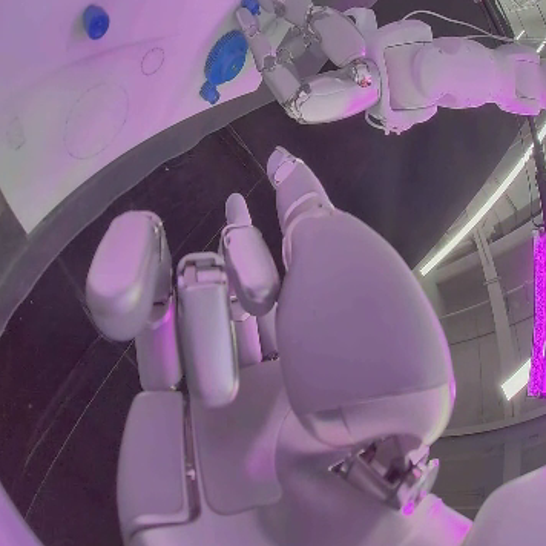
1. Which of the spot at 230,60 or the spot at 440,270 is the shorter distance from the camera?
spot at 230,60
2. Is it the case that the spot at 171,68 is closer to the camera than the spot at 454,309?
yes
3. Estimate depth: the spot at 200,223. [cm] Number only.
74.1
